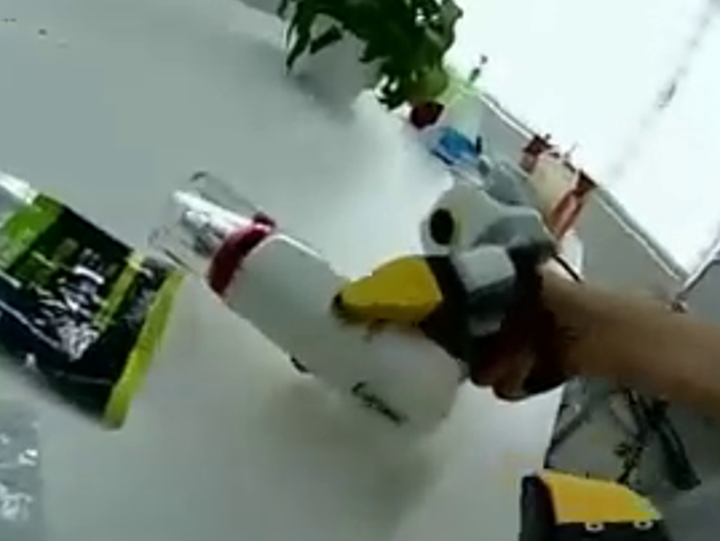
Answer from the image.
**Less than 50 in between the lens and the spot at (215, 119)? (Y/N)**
Y

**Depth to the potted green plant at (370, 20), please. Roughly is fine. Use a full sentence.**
The potted green plant at (370, 20) appears at a camera distance of 35 in.

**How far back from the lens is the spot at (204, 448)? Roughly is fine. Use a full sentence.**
The spot at (204, 448) appears at a camera distance of 9 in.

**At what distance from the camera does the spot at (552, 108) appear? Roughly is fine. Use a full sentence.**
The spot at (552, 108) is at a depth of 91 in.

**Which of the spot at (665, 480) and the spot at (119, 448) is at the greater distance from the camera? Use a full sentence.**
Out of the spot at (665, 480) and the spot at (119, 448), the one further from the camera is the spot at (665, 480).

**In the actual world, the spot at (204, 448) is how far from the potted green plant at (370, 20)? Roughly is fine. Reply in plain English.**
Straight-line distance, the spot at (204, 448) to the potted green plant at (370, 20): 33 in.

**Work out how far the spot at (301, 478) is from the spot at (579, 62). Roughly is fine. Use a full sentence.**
The 3D distance between the spot at (301, 478) and the spot at (579, 62) comes to 95 in.

